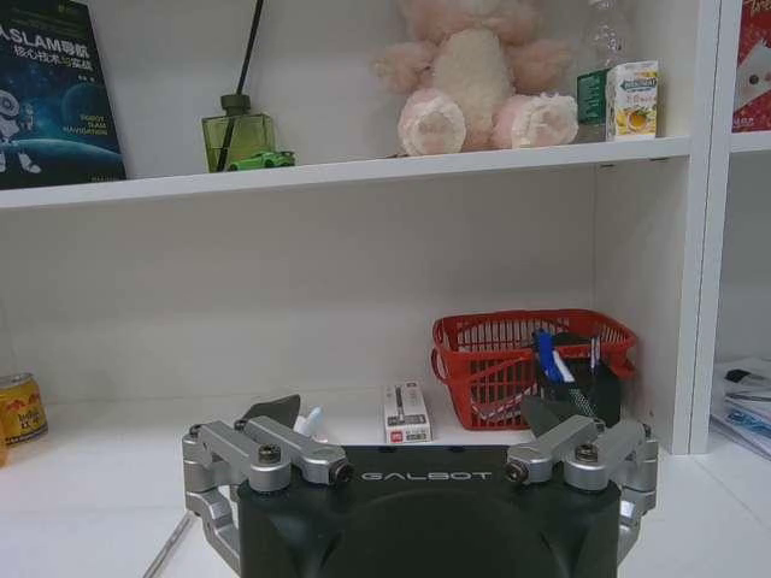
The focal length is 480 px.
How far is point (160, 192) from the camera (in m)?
0.491
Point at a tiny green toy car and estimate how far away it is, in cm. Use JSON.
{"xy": [258, 159], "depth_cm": 53.3}
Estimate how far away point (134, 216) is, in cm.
73.6
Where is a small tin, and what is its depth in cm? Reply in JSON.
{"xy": [19, 407], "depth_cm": 66.2}
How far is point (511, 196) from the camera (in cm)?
70.5
